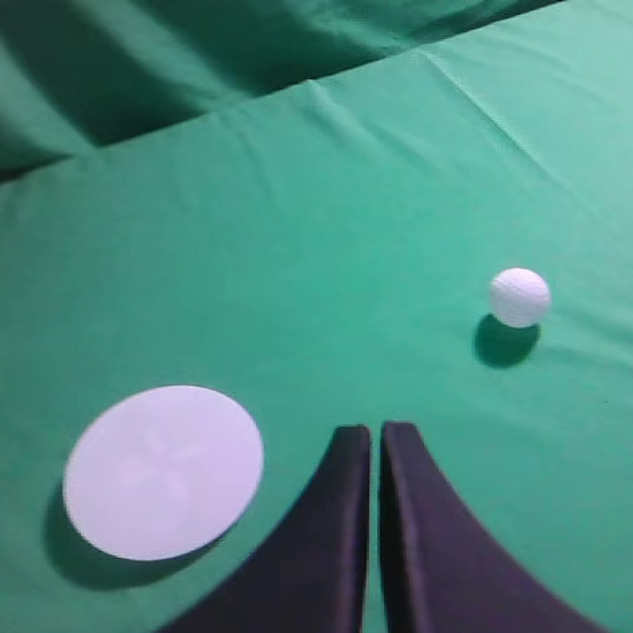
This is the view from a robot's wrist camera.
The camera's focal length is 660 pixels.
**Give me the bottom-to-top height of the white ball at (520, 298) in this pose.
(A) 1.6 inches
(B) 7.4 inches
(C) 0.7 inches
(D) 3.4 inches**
A

